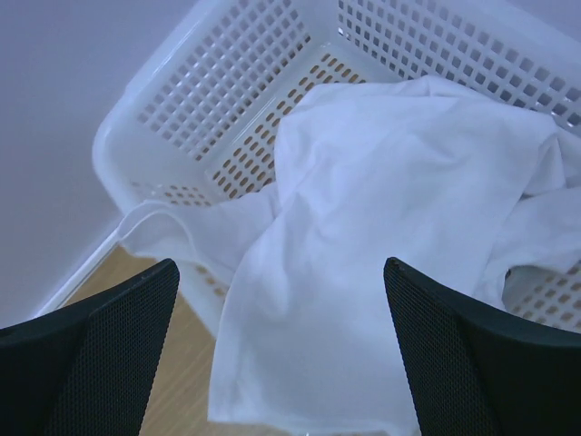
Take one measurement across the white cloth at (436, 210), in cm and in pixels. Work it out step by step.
Physical span ≈ 25.7 cm
Endpoints: (213, 362), (558, 128)
Span in the image = √((558 − 213)² + (362 − 128)²) = 417 px
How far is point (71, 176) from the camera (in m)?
0.309
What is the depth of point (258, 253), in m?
0.274
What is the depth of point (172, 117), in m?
0.307
